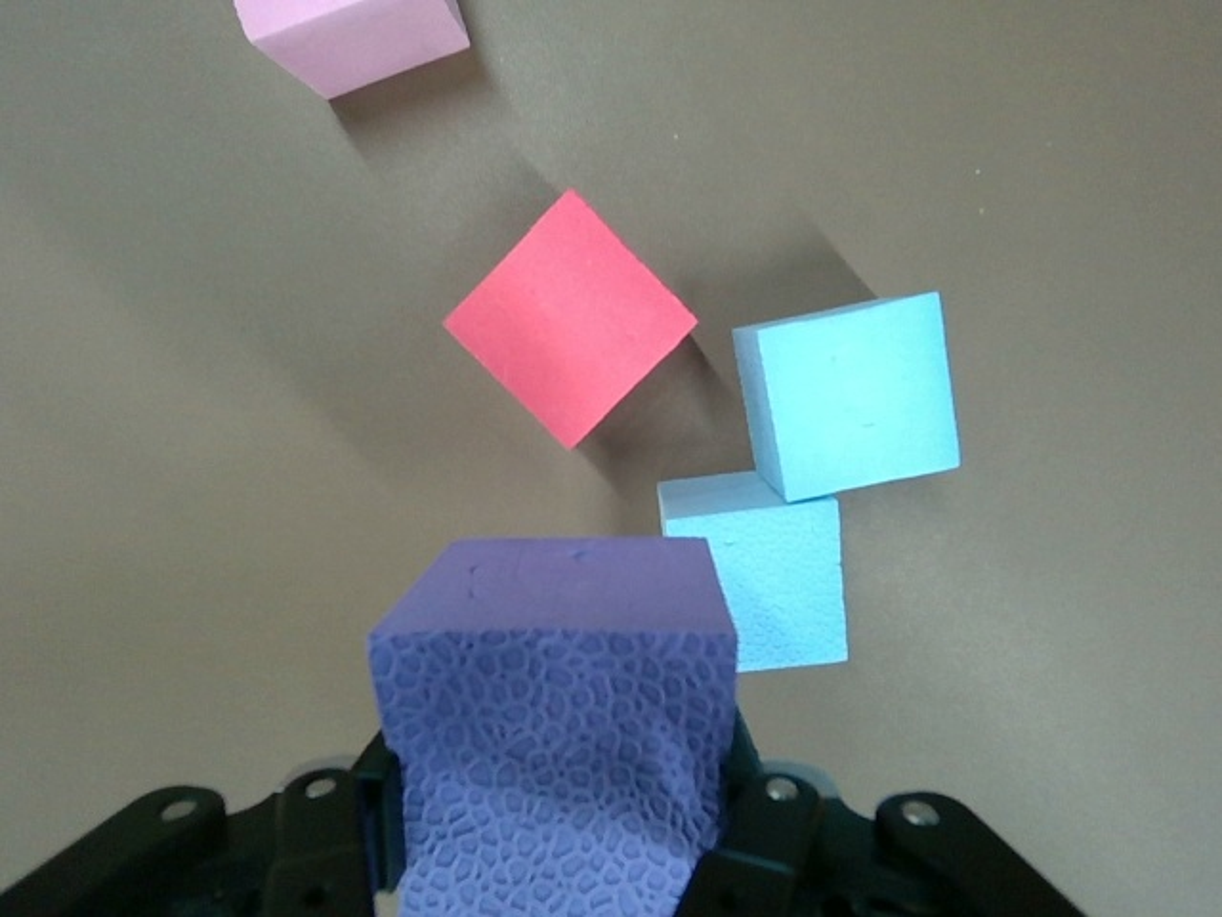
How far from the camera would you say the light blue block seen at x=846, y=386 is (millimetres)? Somewhere near 247 mm.
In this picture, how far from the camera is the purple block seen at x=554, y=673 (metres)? It's roughly 0.123 m from the lens.
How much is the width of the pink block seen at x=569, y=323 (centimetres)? Approximately 5.9 cm.
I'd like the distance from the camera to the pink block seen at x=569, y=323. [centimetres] The depth is 24.4 cm.
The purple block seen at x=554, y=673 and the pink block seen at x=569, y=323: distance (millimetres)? roughly 146 mm
